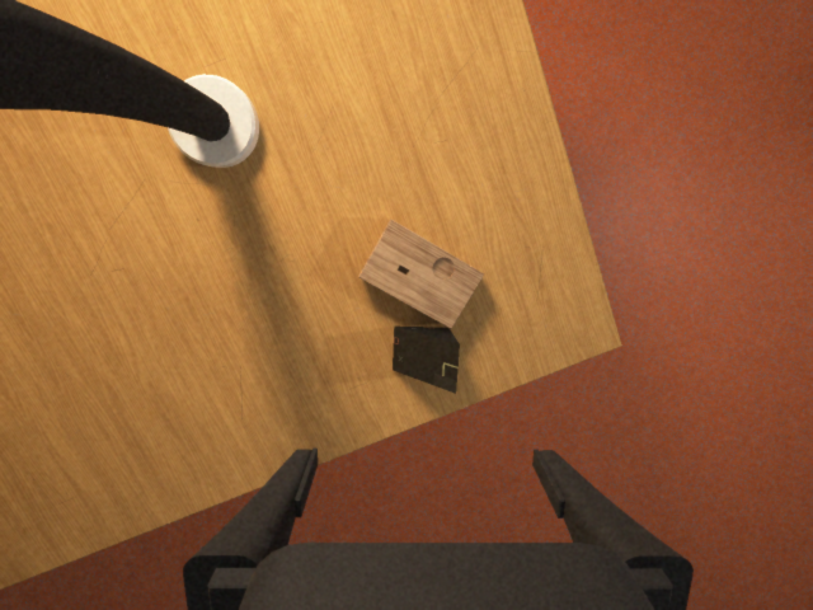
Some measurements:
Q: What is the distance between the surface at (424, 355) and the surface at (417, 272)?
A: 10 centimetres.
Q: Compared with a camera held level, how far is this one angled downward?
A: 77°.
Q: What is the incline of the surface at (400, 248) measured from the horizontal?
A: 0°.
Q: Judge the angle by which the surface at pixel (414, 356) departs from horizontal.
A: 46°.
